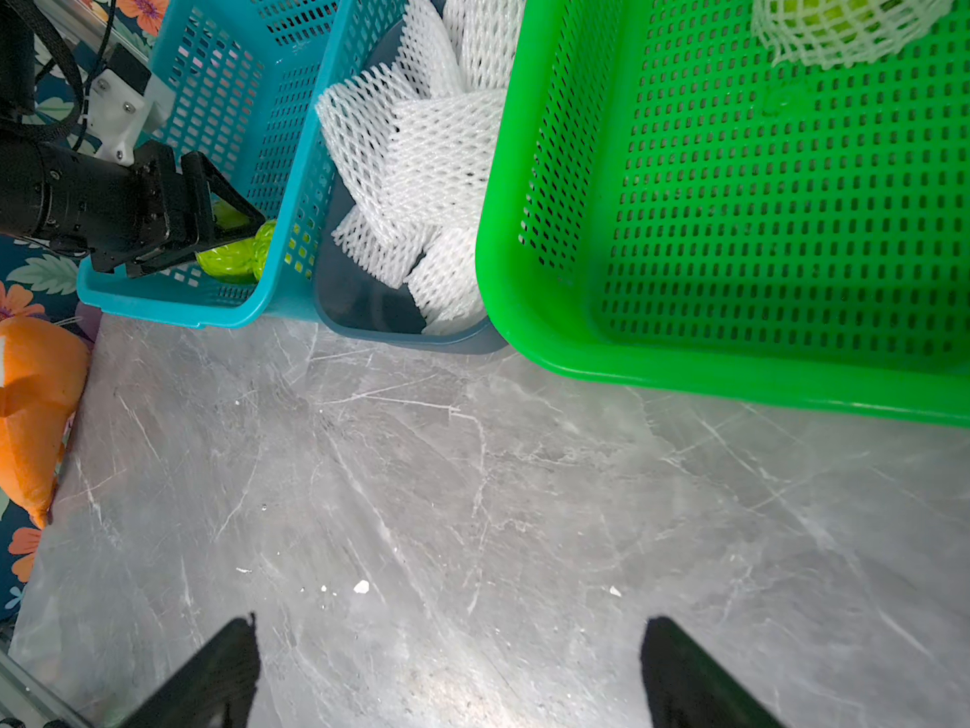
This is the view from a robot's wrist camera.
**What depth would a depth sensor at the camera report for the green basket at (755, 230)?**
Depth: 10.1 inches.

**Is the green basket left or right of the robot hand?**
Going by the photo, right.

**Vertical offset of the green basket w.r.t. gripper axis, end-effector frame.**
The green basket is 1.9 inches up.

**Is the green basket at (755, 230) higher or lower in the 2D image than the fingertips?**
The green basket at (755, 230) is higher in the 2D image.

